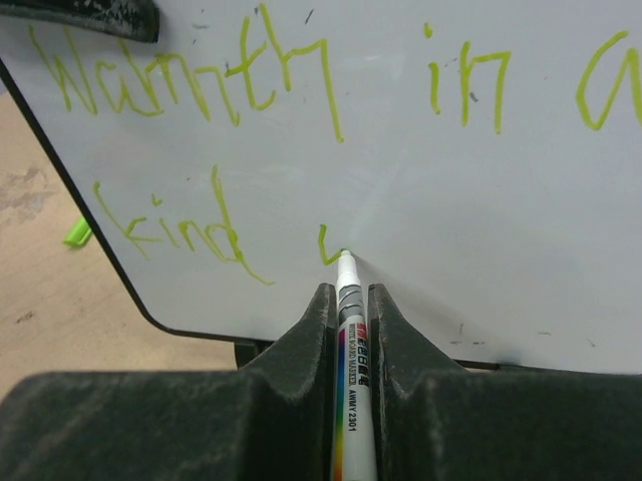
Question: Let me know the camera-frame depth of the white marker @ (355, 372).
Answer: 4.1 in

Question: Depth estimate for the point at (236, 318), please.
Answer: 10.2 in

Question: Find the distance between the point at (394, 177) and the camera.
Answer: 6.9 in

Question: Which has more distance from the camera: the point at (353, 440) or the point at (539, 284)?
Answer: the point at (539, 284)

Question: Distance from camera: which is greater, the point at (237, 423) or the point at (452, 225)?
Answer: the point at (452, 225)

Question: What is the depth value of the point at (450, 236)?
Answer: 7.2 in

